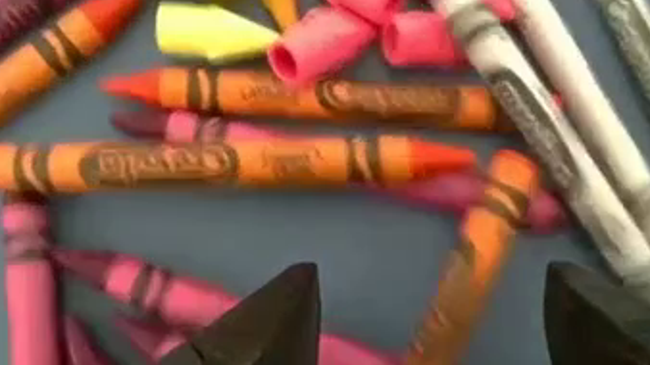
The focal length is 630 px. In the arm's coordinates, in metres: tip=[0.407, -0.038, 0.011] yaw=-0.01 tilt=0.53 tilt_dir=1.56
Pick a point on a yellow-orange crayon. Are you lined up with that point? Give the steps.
Yellow-orange crayon: at (110, 166)
Spot straight below the gripper: (430, 300)
Gap right in the picture ≈ -0.060 m
Gap up in the picture ≈ 0.025 m
Picture right, in the arm's axes = (cos(yaw), sin(yaw)) = (cos(-0.01), sin(-0.01)) = (1.000, -0.010)
Picture up, in the arm's axes = (-sin(yaw), cos(yaw)) = (0.010, 1.000)
Move = gap right * picture right + gap up * picture up = -0.060 * (1.000, -0.010) + 0.025 * (0.010, 1.000) = (-0.060, 0.026) m
New position = tip + move = (0.407, -0.038) + (-0.060, 0.026) = (0.347, -0.012) m
Length of the move = sqrt((-0.060)^2 + 0.026^2) = 0.065 m
Lined up (within 0.02 m)? 0.065 >= 0.02, so no
